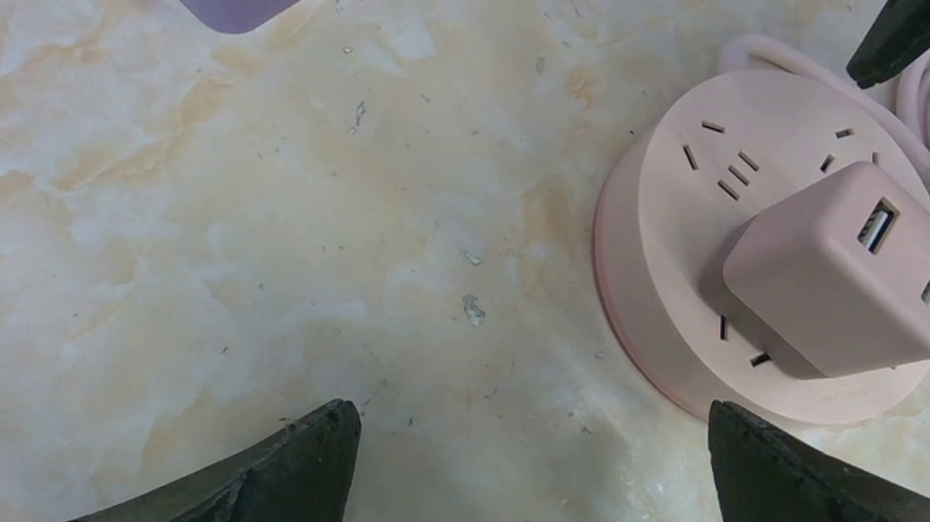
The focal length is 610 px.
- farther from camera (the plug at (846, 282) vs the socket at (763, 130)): the socket
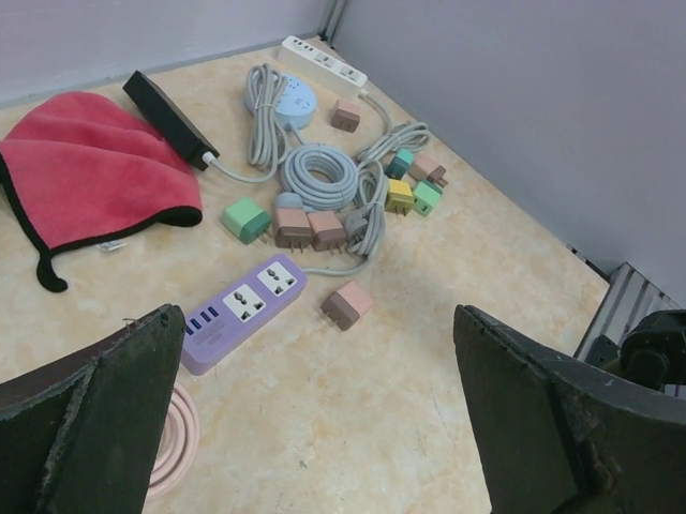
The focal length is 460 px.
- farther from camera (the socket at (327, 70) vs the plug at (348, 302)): the socket
